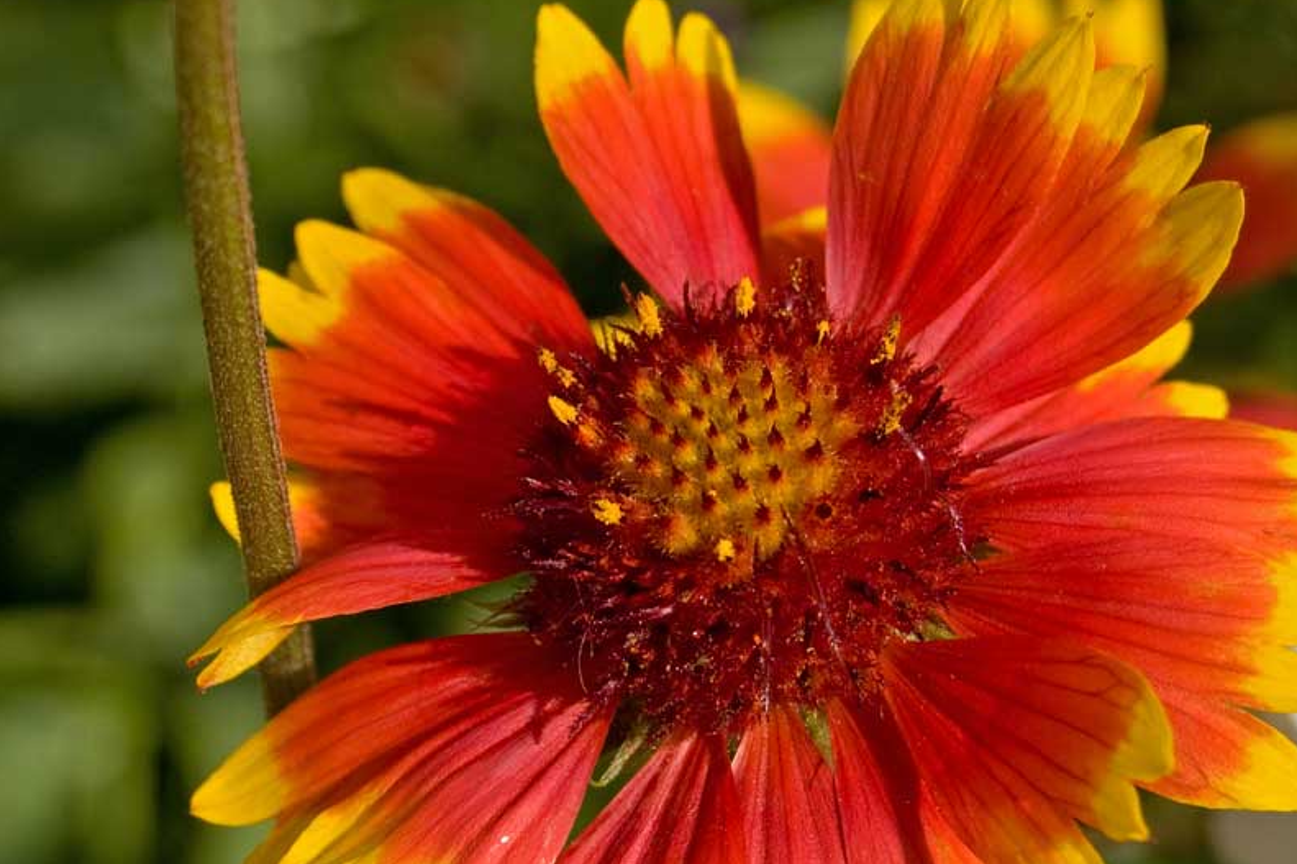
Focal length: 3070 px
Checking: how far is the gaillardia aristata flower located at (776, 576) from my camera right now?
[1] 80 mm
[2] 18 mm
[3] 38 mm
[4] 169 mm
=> [4] 169 mm
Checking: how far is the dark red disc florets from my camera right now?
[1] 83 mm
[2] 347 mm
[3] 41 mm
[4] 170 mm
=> [4] 170 mm
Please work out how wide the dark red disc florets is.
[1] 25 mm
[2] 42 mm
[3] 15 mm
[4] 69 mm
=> [1] 25 mm
